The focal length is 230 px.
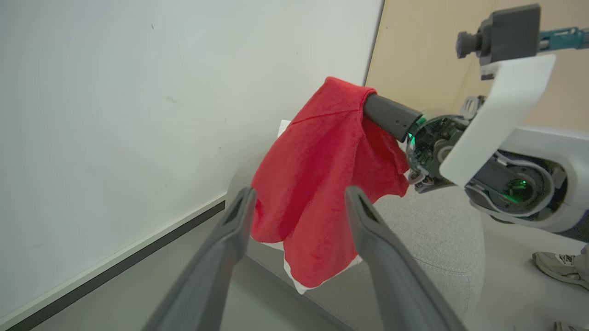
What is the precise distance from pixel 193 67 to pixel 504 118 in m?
0.649

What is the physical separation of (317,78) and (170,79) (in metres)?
0.714

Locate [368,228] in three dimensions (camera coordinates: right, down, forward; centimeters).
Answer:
(2.7, 1.9, 8.1)

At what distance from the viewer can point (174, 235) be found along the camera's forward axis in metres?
0.720

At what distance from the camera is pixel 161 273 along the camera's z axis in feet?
2.069

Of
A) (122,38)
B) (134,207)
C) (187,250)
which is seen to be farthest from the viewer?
(187,250)

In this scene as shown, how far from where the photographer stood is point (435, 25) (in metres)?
1.112

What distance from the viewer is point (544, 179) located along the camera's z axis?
5.65 inches

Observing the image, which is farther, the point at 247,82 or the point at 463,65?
the point at 463,65

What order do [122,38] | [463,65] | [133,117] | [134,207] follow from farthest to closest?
1. [463,65]
2. [134,207]
3. [133,117]
4. [122,38]

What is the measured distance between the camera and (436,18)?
3.598 feet

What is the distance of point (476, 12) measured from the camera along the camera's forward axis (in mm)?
1006

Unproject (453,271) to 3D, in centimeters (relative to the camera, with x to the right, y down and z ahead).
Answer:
(26.1, 15.8, 35.8)

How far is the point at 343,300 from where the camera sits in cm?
44.0

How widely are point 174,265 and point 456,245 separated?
2.336 ft

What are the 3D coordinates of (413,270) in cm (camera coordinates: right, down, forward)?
(3.4, 2.7, 6.3)

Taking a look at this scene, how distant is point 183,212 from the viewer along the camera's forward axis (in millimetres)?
728

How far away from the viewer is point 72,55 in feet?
1.253

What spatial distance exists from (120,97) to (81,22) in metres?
0.144

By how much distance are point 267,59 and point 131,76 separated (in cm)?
44.4

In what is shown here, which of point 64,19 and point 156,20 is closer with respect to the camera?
point 64,19

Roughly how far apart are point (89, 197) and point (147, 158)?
0.149m

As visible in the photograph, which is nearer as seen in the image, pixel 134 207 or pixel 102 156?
pixel 102 156
